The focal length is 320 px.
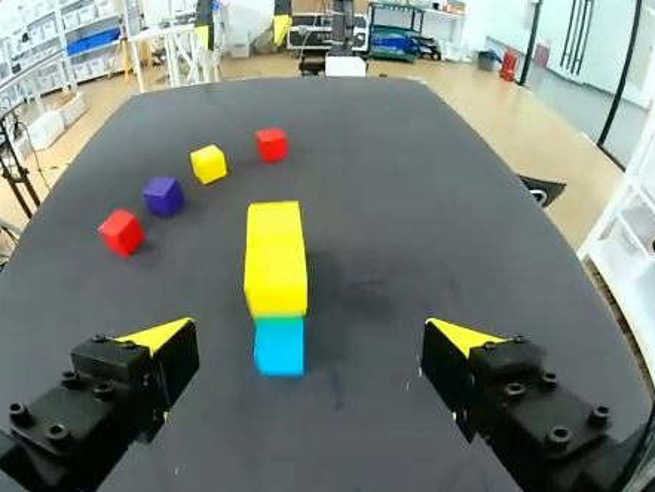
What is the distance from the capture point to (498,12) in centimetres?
325.1

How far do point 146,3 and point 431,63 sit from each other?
13.025ft

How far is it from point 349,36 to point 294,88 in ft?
6.902

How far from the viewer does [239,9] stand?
304.3 centimetres

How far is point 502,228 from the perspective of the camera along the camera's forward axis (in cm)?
31.0

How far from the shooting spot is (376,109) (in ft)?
1.636

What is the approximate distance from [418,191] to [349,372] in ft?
0.733

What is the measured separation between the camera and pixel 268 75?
2877mm

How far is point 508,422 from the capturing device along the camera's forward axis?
0.167 ft

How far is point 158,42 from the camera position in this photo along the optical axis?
9.516ft

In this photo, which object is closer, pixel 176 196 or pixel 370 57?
pixel 176 196

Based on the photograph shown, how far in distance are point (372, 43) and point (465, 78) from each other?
1.264 metres

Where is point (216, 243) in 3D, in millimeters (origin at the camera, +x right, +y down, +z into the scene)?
(-104, -1, 282)

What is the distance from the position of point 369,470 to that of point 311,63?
3.206m

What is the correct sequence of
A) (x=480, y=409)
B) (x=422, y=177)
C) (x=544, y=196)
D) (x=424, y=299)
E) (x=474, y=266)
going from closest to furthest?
(x=480, y=409)
(x=424, y=299)
(x=474, y=266)
(x=422, y=177)
(x=544, y=196)

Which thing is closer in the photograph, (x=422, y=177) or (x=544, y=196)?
(x=422, y=177)

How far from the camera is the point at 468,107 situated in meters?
2.522

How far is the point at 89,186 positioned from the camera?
0.331m

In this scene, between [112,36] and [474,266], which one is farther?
[112,36]

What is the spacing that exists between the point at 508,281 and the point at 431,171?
0.582 ft

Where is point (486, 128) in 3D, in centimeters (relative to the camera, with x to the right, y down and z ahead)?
(133.8, -94.7, 224.9)

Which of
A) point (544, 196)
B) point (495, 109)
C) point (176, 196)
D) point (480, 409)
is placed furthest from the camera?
point (495, 109)

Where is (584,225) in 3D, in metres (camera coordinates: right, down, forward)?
(1.624, -0.079, 1.492)
